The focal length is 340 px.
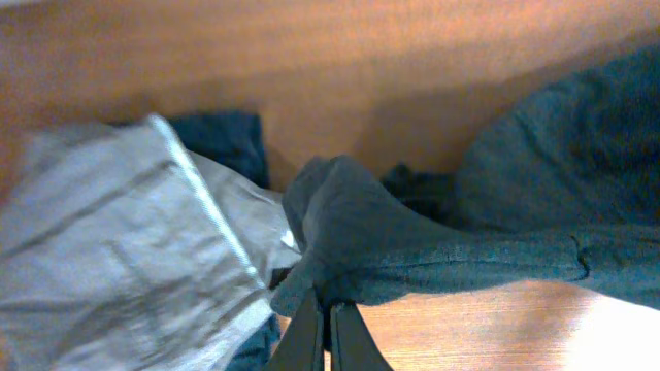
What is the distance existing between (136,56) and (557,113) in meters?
0.48

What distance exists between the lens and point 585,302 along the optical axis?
0.34 meters

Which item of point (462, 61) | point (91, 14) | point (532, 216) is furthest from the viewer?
point (91, 14)

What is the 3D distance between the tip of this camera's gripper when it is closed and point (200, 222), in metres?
0.27

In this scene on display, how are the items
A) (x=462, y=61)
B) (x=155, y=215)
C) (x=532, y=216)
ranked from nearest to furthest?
(x=532, y=216), (x=155, y=215), (x=462, y=61)

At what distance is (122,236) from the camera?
32.9 centimetres

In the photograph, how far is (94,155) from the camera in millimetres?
331

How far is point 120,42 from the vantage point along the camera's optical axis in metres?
0.42

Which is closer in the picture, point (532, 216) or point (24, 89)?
point (532, 216)

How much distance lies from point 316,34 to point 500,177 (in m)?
0.26

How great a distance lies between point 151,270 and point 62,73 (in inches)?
11.69

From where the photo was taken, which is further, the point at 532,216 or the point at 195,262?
the point at 195,262

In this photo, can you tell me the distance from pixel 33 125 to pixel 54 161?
6.17 inches

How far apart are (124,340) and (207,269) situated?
92 mm

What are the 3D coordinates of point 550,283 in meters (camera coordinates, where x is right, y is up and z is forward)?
(0.228, -0.101, 0.344)

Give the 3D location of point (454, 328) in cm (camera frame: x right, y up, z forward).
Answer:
(13.1, -15.1, 35.4)

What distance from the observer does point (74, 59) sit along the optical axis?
42.7 cm

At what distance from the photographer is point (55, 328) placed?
12.42 inches

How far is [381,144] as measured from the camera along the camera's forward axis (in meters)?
0.37

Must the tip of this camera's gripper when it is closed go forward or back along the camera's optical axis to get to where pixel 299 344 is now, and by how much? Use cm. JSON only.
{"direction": "back", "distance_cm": 3.2}

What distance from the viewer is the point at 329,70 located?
38.5 centimetres

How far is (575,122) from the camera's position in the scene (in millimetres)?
328

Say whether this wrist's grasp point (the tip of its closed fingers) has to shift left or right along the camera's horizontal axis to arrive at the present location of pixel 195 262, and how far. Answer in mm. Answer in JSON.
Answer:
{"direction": "left", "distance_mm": 135}

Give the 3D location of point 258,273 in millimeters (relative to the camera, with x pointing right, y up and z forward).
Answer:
(-74, -89, 341)

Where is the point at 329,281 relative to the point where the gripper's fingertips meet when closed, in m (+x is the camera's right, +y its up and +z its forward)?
(0.001, 0.005, 0.005)

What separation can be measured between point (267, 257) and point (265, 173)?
9.6 centimetres

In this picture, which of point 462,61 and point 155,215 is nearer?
point 155,215
